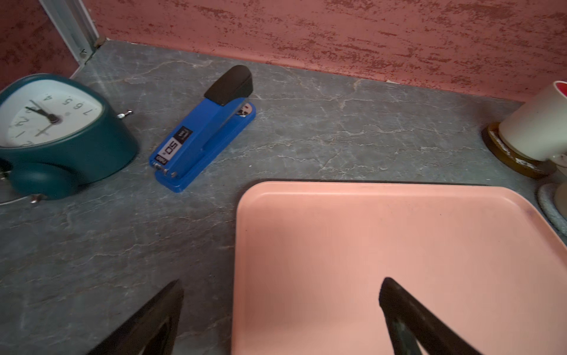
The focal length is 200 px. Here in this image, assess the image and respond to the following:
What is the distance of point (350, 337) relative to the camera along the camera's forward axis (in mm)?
161

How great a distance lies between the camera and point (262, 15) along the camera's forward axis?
33.0cm

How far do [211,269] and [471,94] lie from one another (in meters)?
0.591

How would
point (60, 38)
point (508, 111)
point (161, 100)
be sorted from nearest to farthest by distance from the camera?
point (161, 100), point (60, 38), point (508, 111)

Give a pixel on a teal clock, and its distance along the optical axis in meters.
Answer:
(55, 129), 0.162 meters

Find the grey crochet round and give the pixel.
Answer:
[548, 206]

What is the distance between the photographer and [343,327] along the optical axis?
0.537 ft

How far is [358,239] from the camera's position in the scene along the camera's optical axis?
207mm

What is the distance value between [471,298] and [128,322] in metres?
0.277

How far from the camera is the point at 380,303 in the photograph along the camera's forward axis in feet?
0.315

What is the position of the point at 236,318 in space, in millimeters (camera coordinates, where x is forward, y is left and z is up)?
(151, 34, -101)

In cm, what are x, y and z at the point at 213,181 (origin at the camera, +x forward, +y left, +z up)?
(21.7, 7.4, -0.6)

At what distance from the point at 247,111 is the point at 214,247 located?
17.0 centimetres

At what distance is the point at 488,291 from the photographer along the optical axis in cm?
20.1

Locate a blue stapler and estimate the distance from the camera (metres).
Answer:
(202, 138), 0.205 metres

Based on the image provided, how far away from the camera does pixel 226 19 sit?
0.332m

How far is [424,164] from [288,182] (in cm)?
21.3

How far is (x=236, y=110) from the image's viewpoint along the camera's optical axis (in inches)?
9.34

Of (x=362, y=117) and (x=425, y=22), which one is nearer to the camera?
(x=362, y=117)

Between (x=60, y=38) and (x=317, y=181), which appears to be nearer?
(x=317, y=181)
